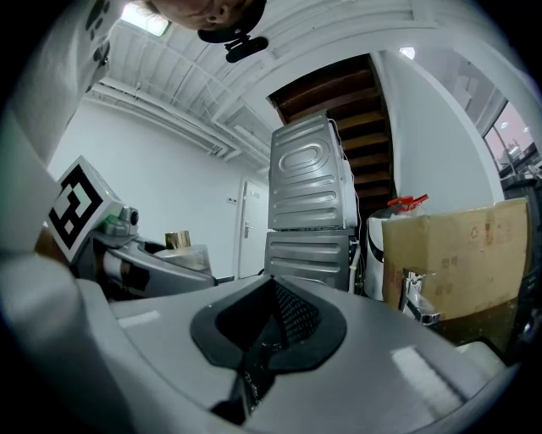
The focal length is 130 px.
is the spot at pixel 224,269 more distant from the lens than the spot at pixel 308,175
yep
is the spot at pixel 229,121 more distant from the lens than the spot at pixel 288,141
yep
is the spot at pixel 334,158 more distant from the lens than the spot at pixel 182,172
nope
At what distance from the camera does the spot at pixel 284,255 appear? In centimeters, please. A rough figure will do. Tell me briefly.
Maybe 72 cm.
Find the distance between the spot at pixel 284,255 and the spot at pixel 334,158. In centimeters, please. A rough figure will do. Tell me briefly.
Approximately 63 cm.
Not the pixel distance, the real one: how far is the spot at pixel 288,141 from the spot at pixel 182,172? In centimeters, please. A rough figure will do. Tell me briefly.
Somewhere around 161 cm.
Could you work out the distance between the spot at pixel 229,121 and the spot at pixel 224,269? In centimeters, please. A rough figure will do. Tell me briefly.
237 cm
